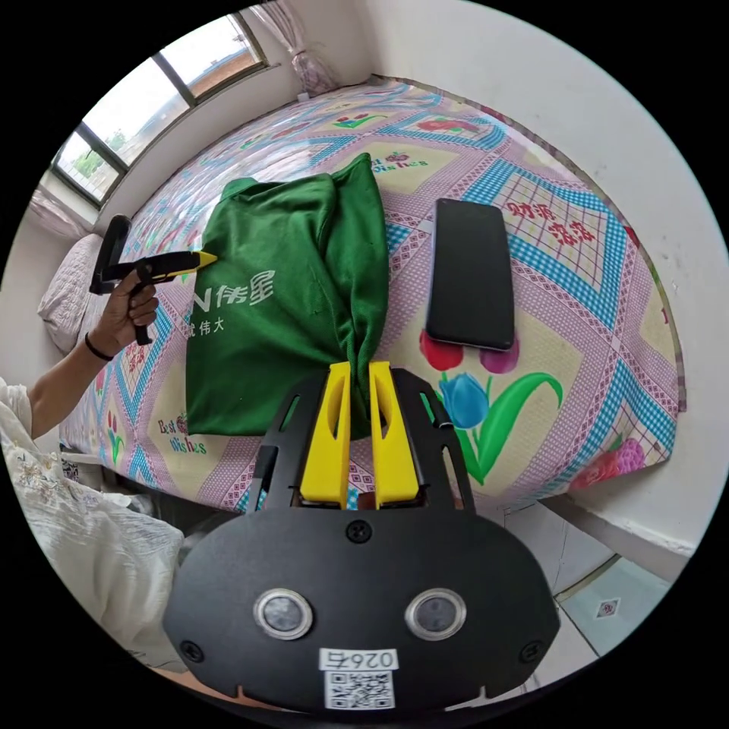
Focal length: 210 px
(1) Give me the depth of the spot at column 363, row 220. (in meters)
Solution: roughly 0.185 meters
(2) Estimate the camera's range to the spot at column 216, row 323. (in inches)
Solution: roughly 8.3 inches
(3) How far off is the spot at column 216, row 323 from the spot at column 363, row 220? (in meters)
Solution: roughly 0.199 meters
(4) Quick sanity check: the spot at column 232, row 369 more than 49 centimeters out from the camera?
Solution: no
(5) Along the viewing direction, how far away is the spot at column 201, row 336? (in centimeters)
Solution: roughly 21.4 centimeters
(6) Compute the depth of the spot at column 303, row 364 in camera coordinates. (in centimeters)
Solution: roughly 18.6 centimeters
